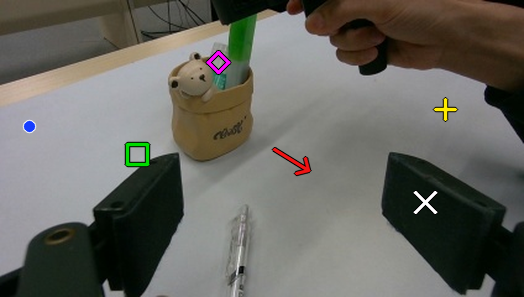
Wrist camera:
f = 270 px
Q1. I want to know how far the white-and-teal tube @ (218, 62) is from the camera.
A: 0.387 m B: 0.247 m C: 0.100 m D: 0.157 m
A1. B

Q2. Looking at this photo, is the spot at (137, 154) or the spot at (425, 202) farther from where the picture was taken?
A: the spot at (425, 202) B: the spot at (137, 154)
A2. B

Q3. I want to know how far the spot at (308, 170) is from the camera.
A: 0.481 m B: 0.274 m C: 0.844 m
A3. B

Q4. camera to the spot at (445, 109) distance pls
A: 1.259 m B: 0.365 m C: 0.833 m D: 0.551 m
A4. B

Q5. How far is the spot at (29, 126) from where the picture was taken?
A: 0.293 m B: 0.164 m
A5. A

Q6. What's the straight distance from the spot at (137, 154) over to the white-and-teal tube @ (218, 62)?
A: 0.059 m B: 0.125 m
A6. B

